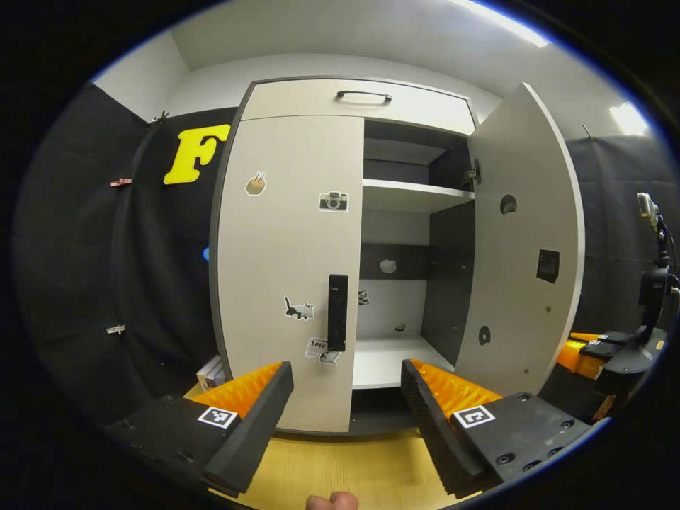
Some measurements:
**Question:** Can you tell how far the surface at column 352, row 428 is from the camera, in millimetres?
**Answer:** 434mm

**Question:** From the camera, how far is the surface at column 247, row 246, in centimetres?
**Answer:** 37.3cm

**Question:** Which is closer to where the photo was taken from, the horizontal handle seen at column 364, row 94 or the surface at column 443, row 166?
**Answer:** the horizontal handle seen at column 364, row 94

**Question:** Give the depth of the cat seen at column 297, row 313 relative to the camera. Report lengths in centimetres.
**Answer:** 38.3cm

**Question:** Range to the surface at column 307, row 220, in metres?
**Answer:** 0.377m

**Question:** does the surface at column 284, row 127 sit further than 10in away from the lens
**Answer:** yes

